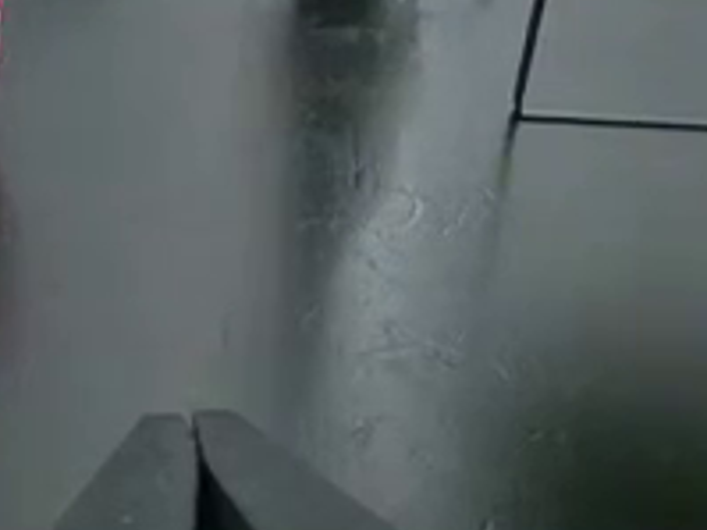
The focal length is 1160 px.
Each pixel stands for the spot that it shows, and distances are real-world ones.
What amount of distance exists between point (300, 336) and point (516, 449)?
74 millimetres

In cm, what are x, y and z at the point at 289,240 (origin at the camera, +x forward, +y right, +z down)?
(41.1, -2.4, -0.9)

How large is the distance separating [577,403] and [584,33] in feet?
1.021

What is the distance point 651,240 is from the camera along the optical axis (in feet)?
1.440

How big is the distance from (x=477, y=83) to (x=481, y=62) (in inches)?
1.02

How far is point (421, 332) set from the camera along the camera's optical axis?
372mm

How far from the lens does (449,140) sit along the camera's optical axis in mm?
496

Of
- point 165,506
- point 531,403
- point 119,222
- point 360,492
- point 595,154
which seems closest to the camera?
point 165,506

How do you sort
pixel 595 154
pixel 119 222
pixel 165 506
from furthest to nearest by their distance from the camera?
pixel 595 154 > pixel 119 222 > pixel 165 506

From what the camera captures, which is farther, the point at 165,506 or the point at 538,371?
the point at 538,371

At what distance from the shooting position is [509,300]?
1.292 ft

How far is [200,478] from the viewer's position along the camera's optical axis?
8.7 centimetres

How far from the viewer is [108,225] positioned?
407mm

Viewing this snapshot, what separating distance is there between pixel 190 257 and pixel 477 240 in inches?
4.04

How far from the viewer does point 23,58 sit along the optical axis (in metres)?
0.529

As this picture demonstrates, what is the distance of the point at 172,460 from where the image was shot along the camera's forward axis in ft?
0.294

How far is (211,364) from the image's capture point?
1.132ft

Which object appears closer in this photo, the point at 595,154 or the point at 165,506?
the point at 165,506

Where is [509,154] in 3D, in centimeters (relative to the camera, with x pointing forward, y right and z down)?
(48.8, 5.9, -4.4)

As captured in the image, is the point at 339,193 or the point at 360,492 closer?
the point at 360,492

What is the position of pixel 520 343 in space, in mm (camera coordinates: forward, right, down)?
(374, 48, 24)

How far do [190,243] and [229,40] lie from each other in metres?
0.199
